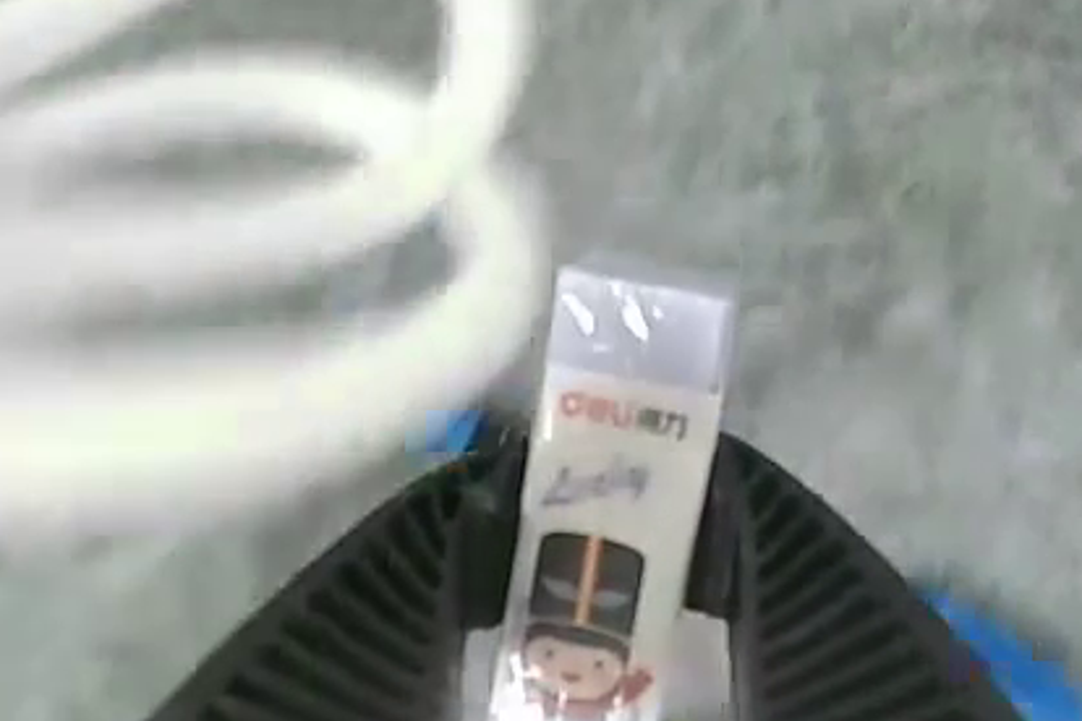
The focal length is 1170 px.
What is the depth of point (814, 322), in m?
0.188
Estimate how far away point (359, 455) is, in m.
0.198
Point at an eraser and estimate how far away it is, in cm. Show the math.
Pixel: (618, 377)
Edge pixels: (512, 569), (682, 599)
Apparent size = sqrt((682 - 512)^2 + (599 - 569)^2) = 173 px
True size ≈ 1.8 cm
Depth = focal length * true size / apparent size = 1170 * 1.8 / 173 = 12.2 cm
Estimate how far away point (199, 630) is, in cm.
21.1
